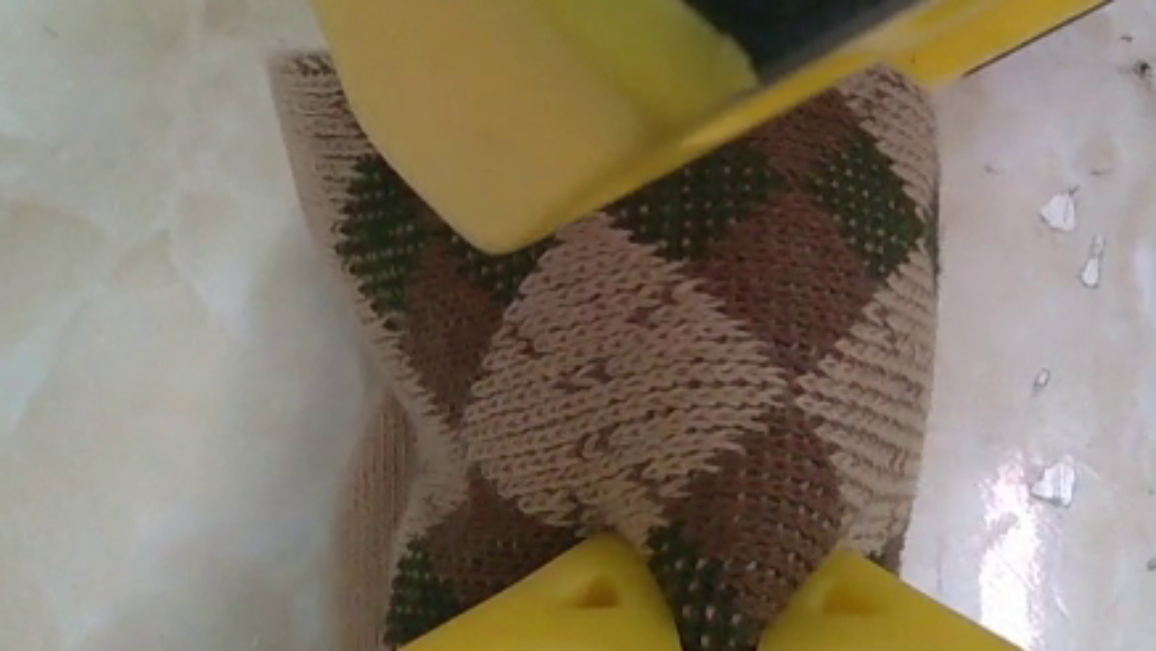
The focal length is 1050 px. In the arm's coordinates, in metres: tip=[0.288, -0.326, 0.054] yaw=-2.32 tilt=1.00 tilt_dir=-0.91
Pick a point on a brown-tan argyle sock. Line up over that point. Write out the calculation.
Brown-tan argyle sock: pixel (691, 374)
Where the gripper would land: (716, 611)
Offset right in the picture ≈ -0.006 m
Offset up in the picture ≈ 0.015 m
Picture right, in the arm's axes = (cos(yaw), sin(yaw)) = (cos(-2.32), sin(-2.32)) = (-0.681, -0.732)
Picture up, in the arm's axes = (-sin(yaw), cos(yaw)) = (0.732, -0.681)
Move = offset right × picture right + offset up × picture up = -0.006 × (-0.681, -0.732) + 0.015 × (0.732, -0.681) = (0.015, -0.006) m
Goal = tip + move = (0.288, -0.326) + (0.015, -0.006) = (0.303, -0.332) m
Length of the move = √(0.015² + (-0.006)²) = 0.016 m
Already lined up (within 0.02 m)? 0.016 < 0.02, so yes
